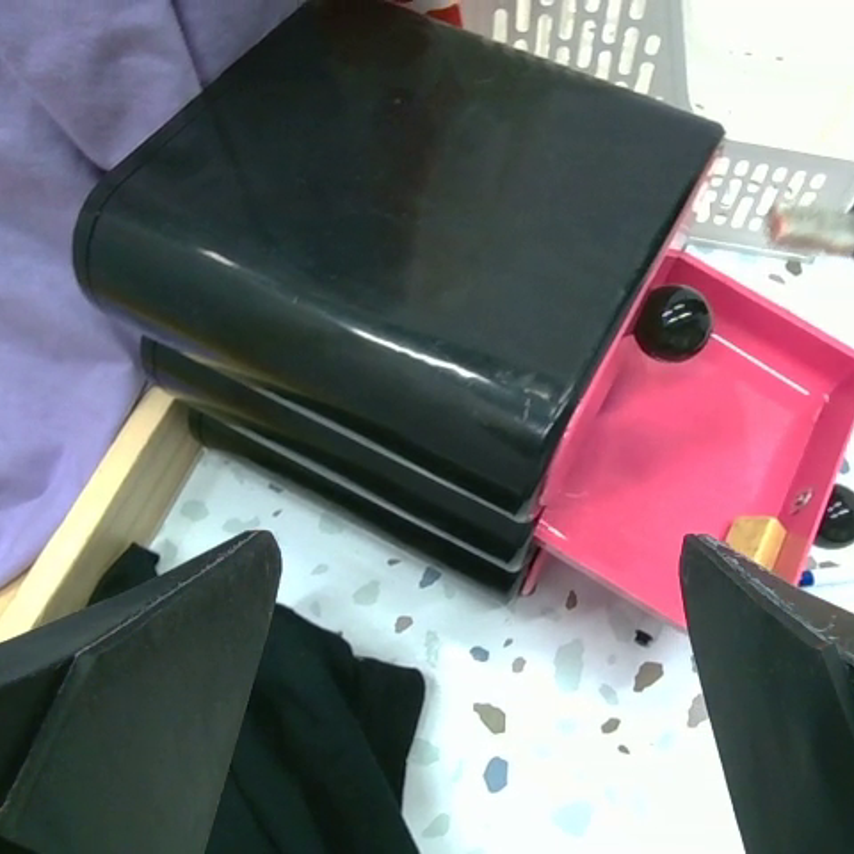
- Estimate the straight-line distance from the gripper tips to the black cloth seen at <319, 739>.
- 0.176 m.
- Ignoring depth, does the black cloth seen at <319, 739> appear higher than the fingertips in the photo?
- No.
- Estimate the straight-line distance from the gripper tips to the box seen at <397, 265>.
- 0.125 m.
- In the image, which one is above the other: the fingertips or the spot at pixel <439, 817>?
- The fingertips.
